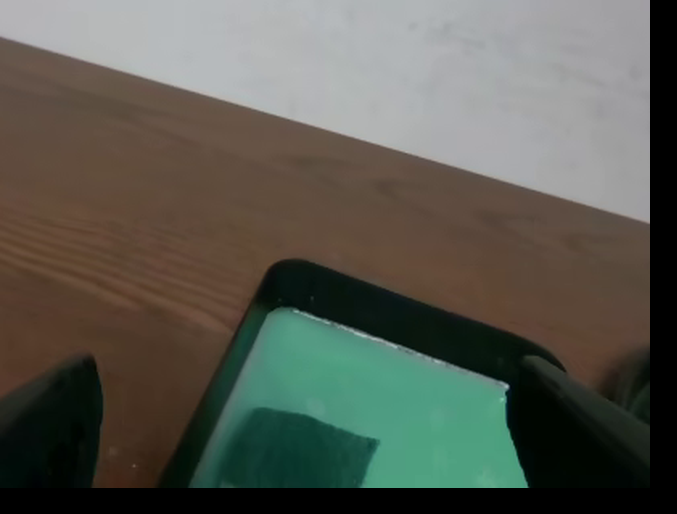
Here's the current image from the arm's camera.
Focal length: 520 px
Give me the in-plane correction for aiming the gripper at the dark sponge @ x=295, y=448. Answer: The move is 0.2 inches left and 5.1 inches down.
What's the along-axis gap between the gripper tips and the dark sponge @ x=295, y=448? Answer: 3.5 inches along the approach axis.
